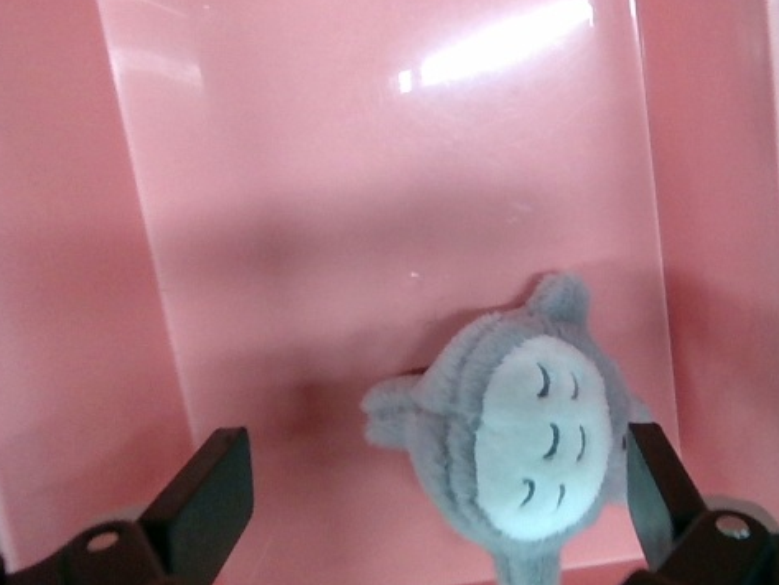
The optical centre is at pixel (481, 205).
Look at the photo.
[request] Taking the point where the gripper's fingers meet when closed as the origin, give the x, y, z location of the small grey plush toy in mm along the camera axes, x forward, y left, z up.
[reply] [55, -22, -16]
